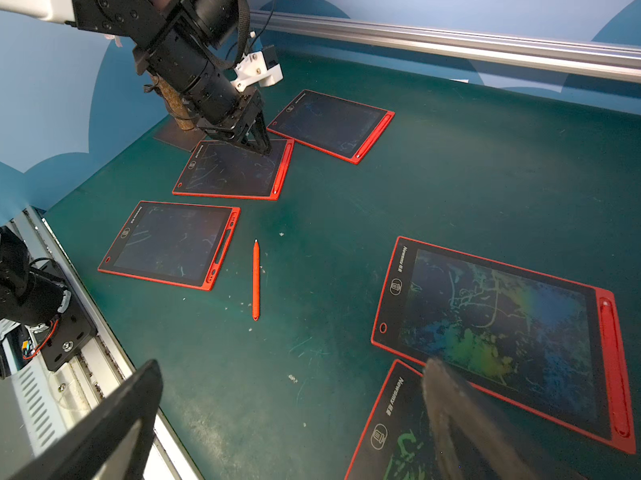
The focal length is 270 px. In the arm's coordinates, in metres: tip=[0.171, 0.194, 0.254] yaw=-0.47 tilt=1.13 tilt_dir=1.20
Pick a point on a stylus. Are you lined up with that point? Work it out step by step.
Stylus: pixel (254, 304)
Spot straight below the gripper: (335, 423)
Error right in the picture ~ -0.098 m
Error up in the picture ~ 0.129 m
Picture right, in the arm's axes = (cos(yaw), sin(yaw)) = (cos(-0.47), sin(-0.47)) = (0.892, -0.453)
Picture up, in the arm's axes = (-sin(yaw), cos(yaw)) = (0.453, 0.892)
Move = error right * picture right + error up * picture up = -0.098 * (0.892, -0.453) + 0.129 * (0.453, 0.892) = (-0.029, 0.159) m
New position = tip + move = (0.171, 0.194) + (-0.029, 0.159) = (0.142, 0.353) m
Length of the move = sqrt((-0.029)**2 + 0.159**2) = 0.162 m
Lined up (within 0.02 m)? 0.162 >= 0.02, so no
